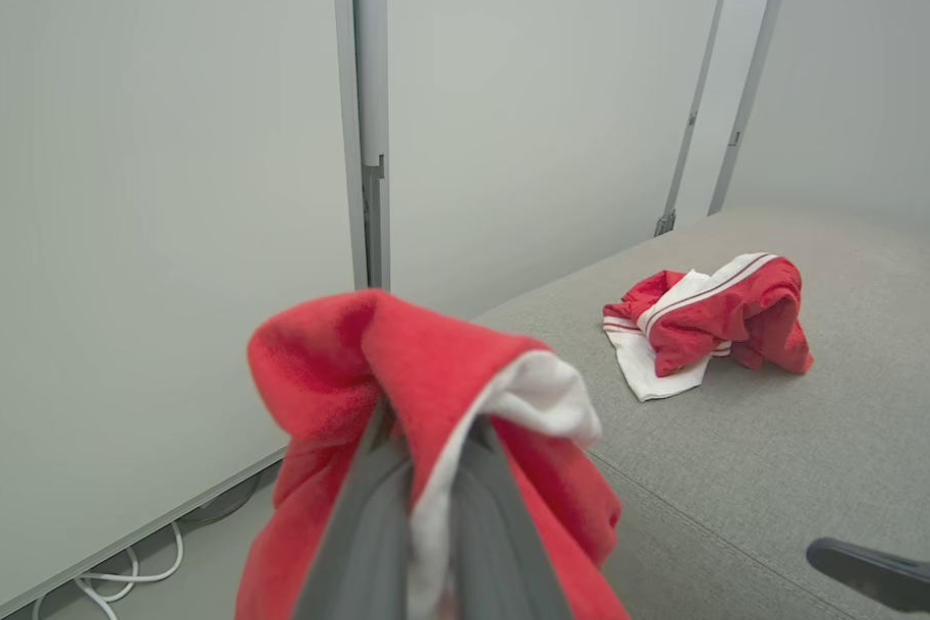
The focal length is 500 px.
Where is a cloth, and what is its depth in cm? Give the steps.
Pixel: (693, 317)
Edge pixels: (611, 342), (799, 309)
Size in pixels = √((799 - 611)² + (342 - 309)²) = 191 px
Real size ≈ 17.1 cm
Depth = focal length × real size / size in pixels = 500 × 17.1 / 191 = 44.8 cm
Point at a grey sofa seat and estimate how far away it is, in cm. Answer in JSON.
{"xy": [874, 452], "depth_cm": 39.8}
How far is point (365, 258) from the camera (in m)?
0.772
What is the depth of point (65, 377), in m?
0.529
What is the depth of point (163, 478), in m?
0.664
